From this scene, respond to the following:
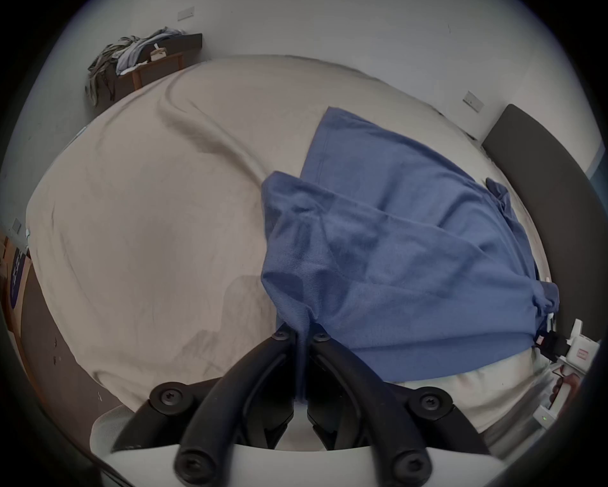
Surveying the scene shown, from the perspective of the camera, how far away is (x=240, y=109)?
0.229 metres

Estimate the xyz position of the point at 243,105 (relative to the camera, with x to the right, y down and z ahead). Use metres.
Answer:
(-0.101, -0.231, 0.237)

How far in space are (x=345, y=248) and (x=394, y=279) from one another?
5.5cm

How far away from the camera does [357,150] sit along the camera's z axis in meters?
0.222

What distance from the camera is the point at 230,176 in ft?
0.522

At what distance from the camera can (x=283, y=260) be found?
12.6 cm

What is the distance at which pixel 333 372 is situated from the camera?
6.1cm

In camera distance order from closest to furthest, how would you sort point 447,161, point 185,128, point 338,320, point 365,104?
point 338,320 < point 185,128 < point 447,161 < point 365,104

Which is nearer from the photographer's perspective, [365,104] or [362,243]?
[362,243]

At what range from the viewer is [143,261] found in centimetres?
11.2

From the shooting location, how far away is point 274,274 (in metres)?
0.124

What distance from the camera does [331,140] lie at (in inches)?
8.64

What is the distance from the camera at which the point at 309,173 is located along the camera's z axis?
0.186 metres

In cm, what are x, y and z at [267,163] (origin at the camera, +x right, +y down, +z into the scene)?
(-3.6, -8.1, 16.9)

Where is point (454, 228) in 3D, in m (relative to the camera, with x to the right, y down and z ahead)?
(0.215, -0.022, 0.201)

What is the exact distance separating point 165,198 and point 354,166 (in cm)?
21.2

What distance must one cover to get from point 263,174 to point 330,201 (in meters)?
0.070

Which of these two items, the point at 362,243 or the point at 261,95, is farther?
the point at 261,95

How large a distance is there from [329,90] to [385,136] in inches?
10.17

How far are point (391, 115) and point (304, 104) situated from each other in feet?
0.783

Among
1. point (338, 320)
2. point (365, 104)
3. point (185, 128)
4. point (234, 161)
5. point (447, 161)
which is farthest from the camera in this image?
point (365, 104)

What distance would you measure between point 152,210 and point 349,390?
19.5 cm
